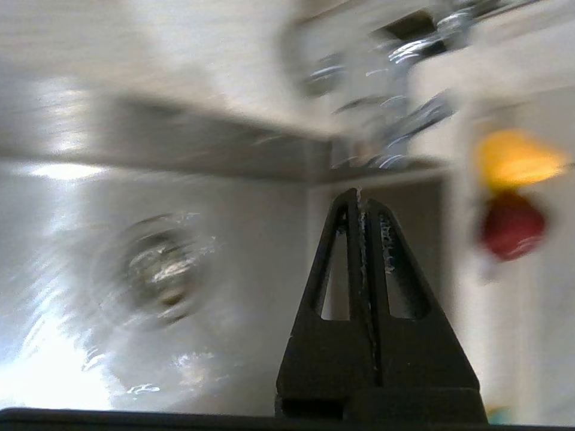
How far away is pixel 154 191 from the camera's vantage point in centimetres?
45.5

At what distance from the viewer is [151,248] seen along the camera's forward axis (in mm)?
452

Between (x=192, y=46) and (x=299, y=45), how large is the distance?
0.079 m

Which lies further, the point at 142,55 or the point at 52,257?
the point at 52,257

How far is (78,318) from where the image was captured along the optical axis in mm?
405

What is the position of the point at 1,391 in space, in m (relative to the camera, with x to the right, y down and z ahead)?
(-0.252, 0.157, 0.365)

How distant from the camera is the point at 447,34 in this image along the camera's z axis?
216mm

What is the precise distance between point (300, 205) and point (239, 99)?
351 millimetres

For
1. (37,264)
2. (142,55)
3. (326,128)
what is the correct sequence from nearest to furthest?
(142,55) < (326,128) < (37,264)

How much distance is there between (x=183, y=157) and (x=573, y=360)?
521 millimetres

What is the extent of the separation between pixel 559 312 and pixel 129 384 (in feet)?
1.719

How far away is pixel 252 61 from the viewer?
0.267 m

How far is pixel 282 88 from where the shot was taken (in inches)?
11.15

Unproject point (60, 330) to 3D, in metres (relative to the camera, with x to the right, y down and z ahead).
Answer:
(-0.218, 0.111, 0.395)

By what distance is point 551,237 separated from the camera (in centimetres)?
48.0

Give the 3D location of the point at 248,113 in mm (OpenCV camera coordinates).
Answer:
(-25, -68, 265)

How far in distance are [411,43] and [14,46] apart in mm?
204

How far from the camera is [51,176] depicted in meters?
0.391

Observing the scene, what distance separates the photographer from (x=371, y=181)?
54.7 centimetres

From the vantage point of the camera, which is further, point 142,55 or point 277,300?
point 277,300

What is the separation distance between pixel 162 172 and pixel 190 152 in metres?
0.095

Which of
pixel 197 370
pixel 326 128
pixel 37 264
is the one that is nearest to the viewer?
pixel 326 128
